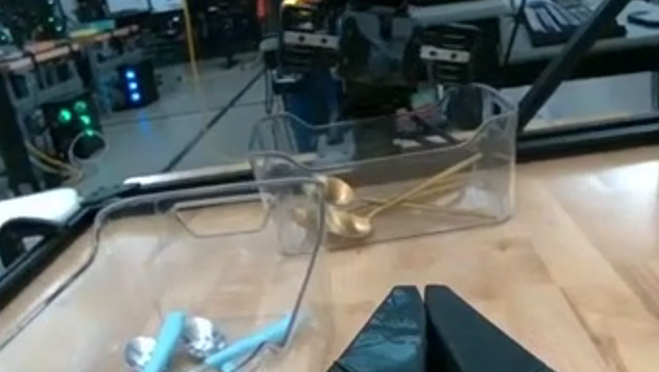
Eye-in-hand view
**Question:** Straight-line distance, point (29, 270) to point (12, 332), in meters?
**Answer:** 0.126

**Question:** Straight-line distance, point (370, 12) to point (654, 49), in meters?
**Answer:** 0.744

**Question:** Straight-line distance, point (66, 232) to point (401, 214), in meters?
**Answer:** 0.396

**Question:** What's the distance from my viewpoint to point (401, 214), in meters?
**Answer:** 0.632

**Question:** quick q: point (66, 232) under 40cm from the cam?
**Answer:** No.

